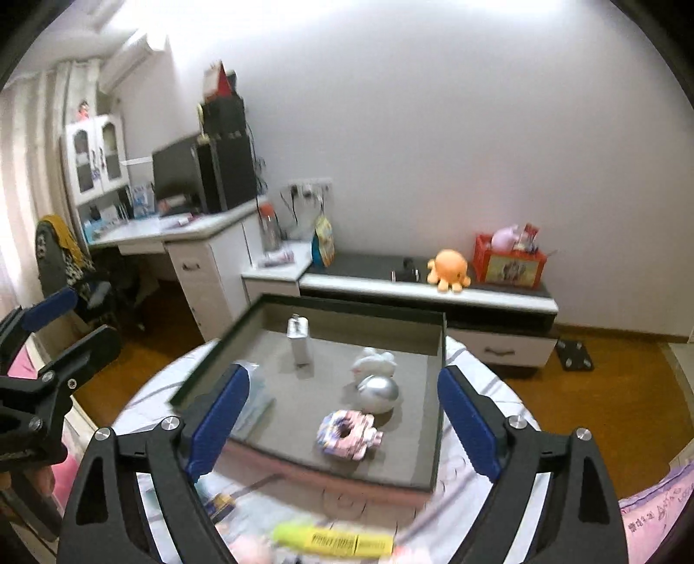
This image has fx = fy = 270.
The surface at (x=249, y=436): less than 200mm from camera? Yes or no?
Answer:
No.
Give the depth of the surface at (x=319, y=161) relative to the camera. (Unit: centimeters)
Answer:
About 118.1cm.
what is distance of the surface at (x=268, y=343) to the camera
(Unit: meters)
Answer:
About 0.380m.
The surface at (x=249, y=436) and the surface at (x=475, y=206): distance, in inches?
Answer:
About 49.0in.
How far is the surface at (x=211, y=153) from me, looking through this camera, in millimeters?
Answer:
About 956mm.
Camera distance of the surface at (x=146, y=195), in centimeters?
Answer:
About 154.3cm.
